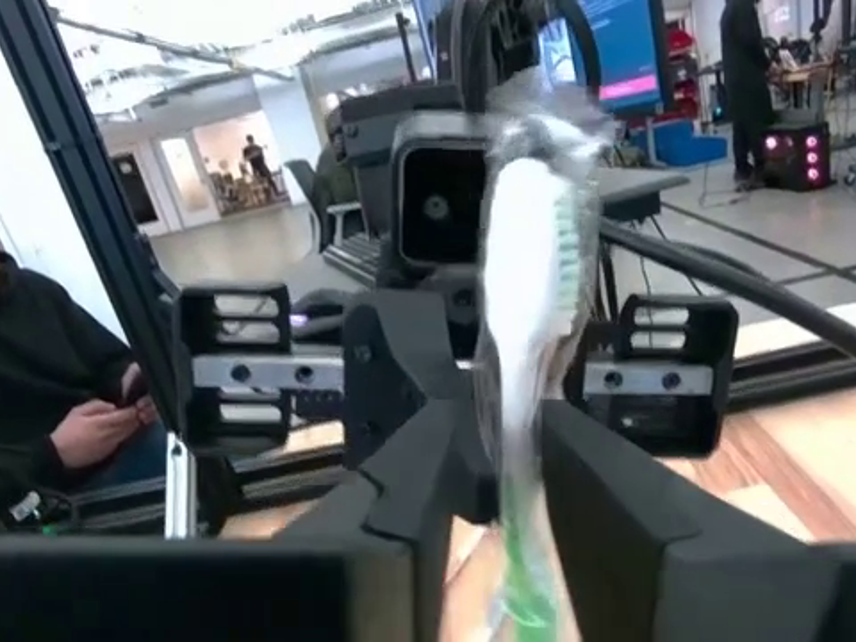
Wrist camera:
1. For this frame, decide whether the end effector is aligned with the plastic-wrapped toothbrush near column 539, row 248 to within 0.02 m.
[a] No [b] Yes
[a]
